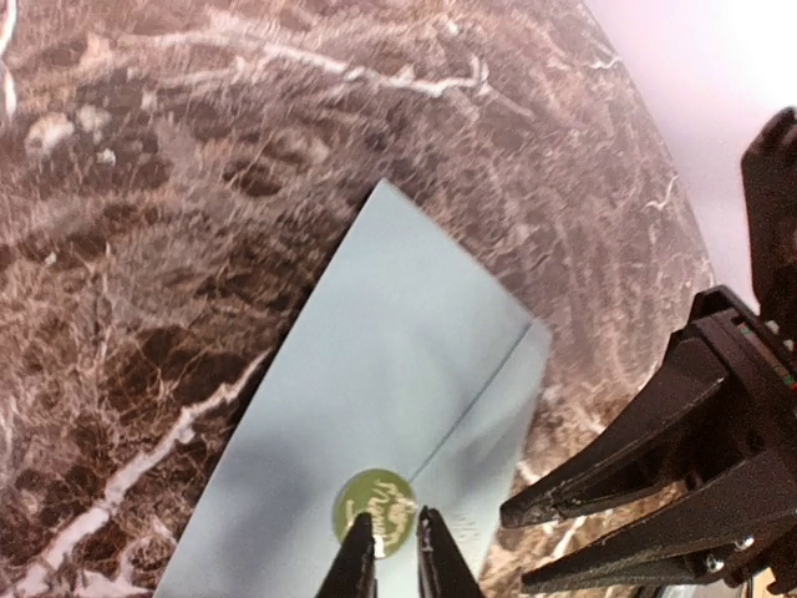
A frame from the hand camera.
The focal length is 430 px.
The envelope at column 405, row 373 is the target. How far do I shift sideways and vertically to align?
right 3 mm / up 5 mm
What's the horizontal offset of the small yellow-green round sticker at column 380, row 492 from the tool tip in this view?
left 5 mm
